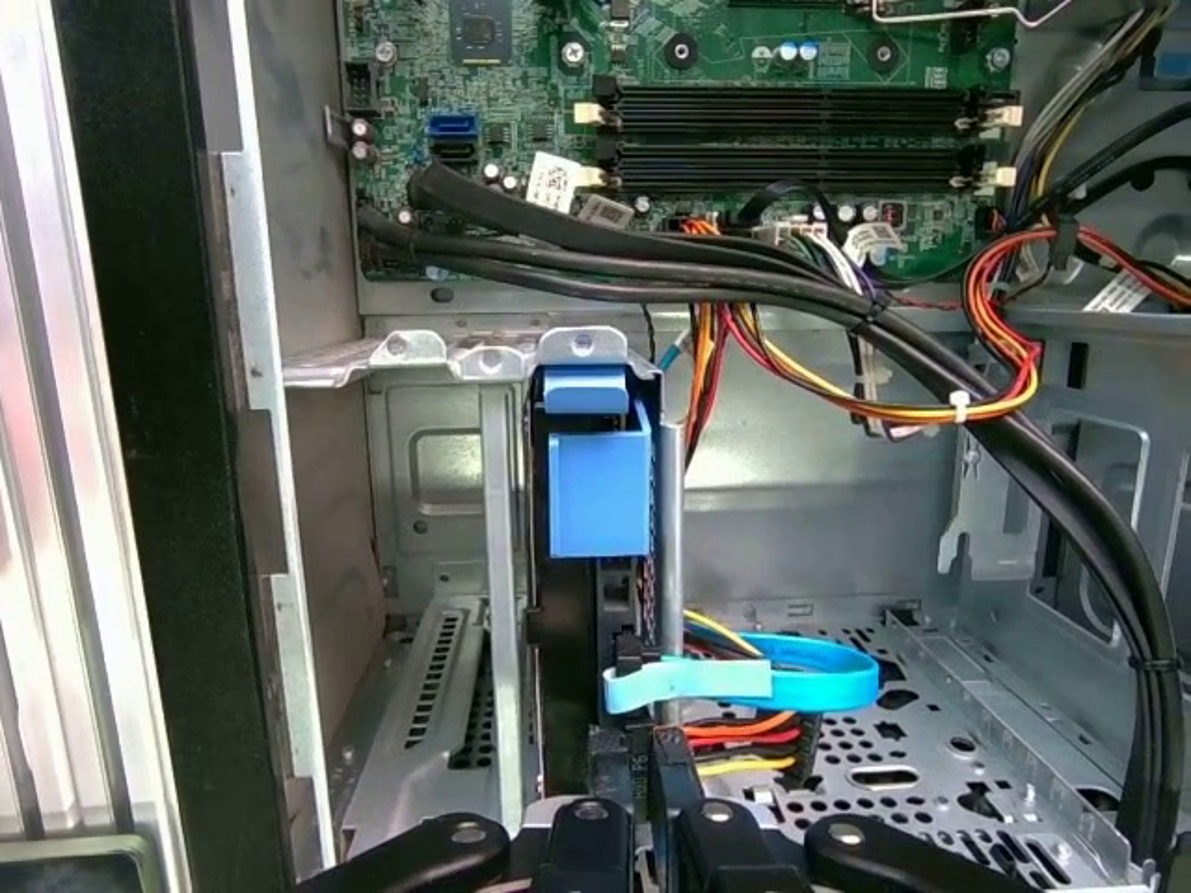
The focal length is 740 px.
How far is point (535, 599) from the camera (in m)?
0.16
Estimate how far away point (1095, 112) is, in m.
0.28
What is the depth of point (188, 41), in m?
0.12
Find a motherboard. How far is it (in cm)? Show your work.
Pixel: (693, 103)
Edges: (345, 73), (998, 151)
Size in pixels = sqrt((998 - 345)**2 + (151 - 73)**2) = 658 px
Actual size ~ 23.5 cm
Depth = focal length * actual size / size in pixels = 740 * 23.5 / 658 = 26.4 cm
